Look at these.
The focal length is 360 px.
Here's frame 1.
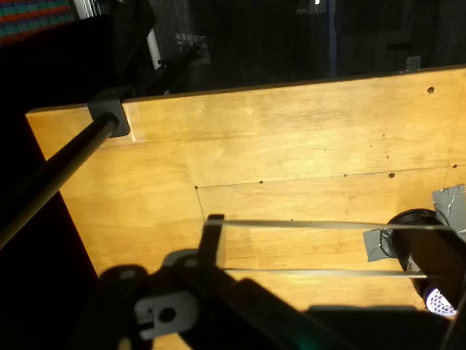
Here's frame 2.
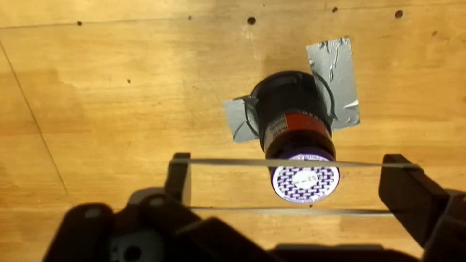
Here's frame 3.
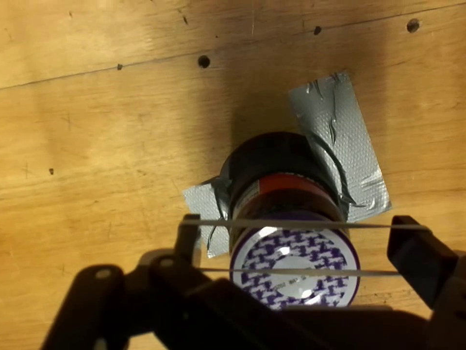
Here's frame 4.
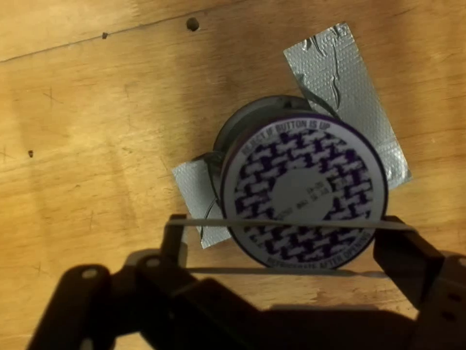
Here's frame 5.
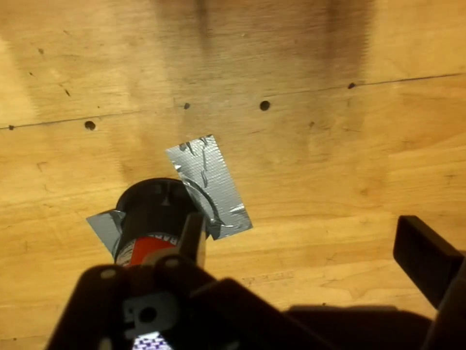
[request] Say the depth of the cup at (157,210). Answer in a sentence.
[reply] From the viewpoint of this photo, the cup at (157,210) is 34.0 cm away.
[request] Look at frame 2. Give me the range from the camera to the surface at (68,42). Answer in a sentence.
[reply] Looking through the camera, the surface at (68,42) is about 41.5 cm away.
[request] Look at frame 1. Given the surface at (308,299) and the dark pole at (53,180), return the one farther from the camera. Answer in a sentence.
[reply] Of the surface at (308,299) and the dark pole at (53,180), the one sitting further away is the surface at (308,299).
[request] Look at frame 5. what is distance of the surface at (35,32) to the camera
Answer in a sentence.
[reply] The range from the camera to the surface at (35,32) is 28.0 cm.
